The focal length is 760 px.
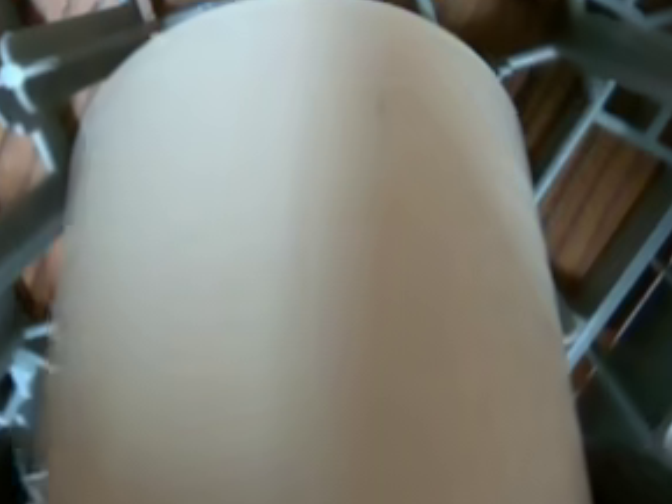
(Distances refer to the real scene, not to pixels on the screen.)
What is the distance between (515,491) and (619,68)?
0.364 feet

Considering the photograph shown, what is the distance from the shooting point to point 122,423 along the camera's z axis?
72 mm

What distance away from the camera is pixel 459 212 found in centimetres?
8.3

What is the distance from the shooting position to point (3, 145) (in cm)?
21.8

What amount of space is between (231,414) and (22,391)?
7.49 inches

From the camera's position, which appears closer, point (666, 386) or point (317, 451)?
point (317, 451)

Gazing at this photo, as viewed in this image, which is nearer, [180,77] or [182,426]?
[182,426]

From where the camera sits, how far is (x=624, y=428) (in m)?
0.20

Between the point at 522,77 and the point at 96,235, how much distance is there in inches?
6.03

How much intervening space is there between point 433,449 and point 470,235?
0.02 meters

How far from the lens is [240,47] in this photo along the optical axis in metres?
0.09

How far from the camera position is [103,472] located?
71 millimetres

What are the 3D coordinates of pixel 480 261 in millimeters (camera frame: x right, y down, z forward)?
(15, 1, 82)

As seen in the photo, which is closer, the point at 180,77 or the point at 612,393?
the point at 180,77

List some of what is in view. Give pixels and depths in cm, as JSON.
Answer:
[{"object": "cream cup", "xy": [310, 291], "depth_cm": 7.3}]

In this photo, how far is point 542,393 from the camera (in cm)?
8.2

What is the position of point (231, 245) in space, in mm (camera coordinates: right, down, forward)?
(-11, -1, 76)

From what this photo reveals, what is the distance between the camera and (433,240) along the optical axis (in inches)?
3.15
